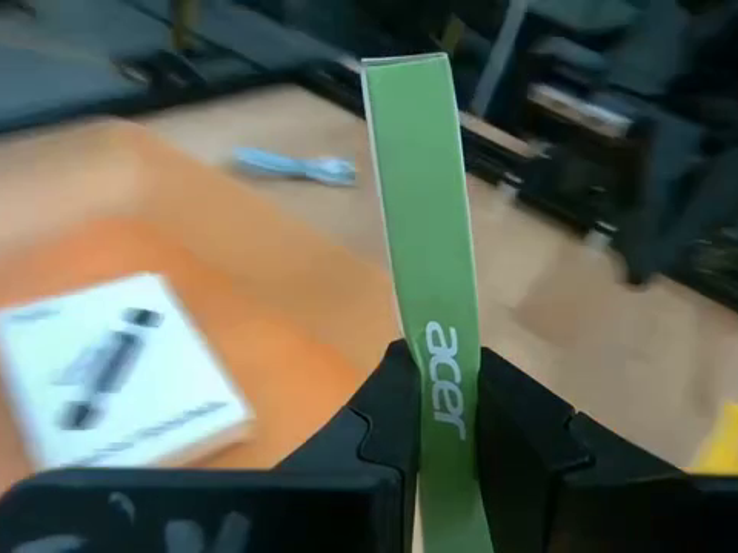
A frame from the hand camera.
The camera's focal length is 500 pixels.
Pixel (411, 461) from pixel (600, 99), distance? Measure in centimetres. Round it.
It comes to 25 centimetres.
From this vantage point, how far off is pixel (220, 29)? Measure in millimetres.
Depth: 3320 millimetres.
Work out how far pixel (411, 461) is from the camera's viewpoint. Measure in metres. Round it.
0.07 metres, roughly.
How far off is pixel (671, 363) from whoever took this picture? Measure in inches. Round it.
Estimated at 15 inches.
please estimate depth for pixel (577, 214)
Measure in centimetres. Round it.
It's 52 centimetres away.
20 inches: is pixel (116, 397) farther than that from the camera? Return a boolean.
False
